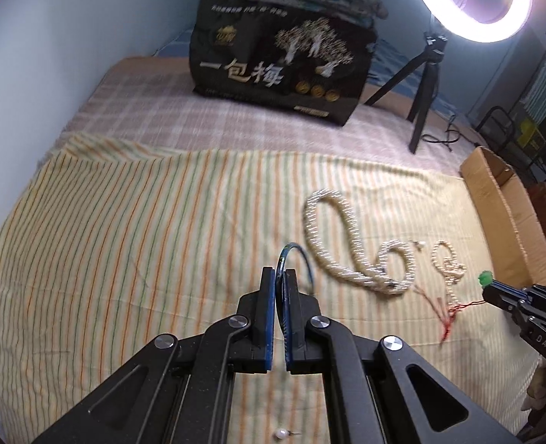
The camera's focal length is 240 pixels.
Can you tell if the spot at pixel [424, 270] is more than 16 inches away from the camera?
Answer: no
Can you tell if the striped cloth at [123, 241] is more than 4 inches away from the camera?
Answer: yes
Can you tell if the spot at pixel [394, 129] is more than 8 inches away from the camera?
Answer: yes
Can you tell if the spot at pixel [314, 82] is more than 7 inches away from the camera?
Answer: yes
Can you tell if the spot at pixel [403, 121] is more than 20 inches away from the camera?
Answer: no
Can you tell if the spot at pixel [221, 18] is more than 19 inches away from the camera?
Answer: no
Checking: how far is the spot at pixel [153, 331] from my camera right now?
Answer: 5.5 inches
